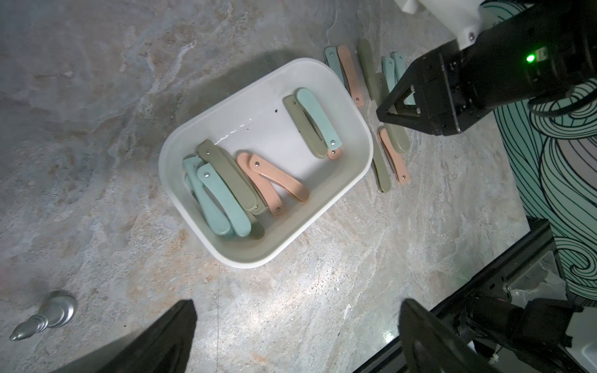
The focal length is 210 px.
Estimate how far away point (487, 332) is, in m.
0.355
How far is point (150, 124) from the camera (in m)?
0.261
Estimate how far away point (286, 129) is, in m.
0.314
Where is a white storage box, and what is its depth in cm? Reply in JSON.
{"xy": [243, 125], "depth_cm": 29.2}
